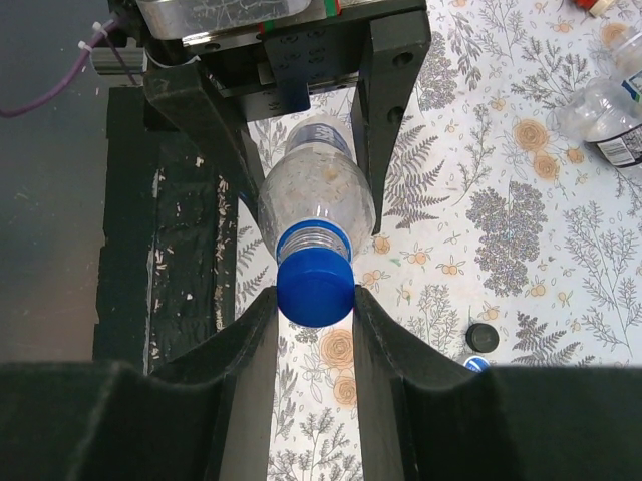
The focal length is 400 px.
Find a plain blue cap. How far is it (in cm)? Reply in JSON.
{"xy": [315, 278], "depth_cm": 13.9}
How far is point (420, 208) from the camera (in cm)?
43.3
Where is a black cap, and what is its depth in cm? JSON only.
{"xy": [483, 336], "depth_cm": 39.7}
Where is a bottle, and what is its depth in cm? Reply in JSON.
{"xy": [315, 197], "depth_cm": 17.5}
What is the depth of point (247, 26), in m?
0.144
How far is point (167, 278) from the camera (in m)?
0.414
